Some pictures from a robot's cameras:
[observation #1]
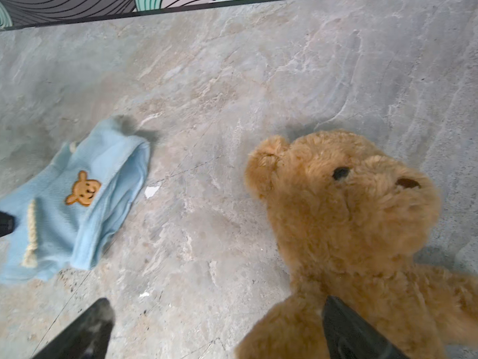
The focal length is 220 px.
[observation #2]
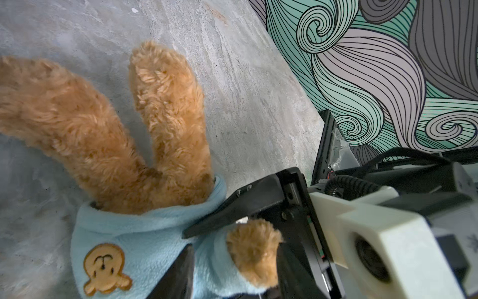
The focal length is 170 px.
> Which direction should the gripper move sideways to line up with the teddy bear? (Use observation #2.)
left
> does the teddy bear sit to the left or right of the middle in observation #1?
right
